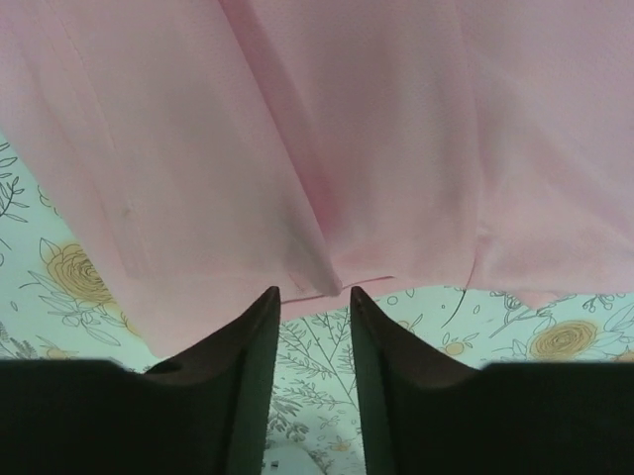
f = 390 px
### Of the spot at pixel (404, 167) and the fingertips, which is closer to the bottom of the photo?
The fingertips.

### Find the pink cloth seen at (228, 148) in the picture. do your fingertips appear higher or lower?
Lower.

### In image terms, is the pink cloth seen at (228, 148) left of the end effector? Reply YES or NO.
YES.

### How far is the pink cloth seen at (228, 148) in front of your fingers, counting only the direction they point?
Approx. 36 mm.

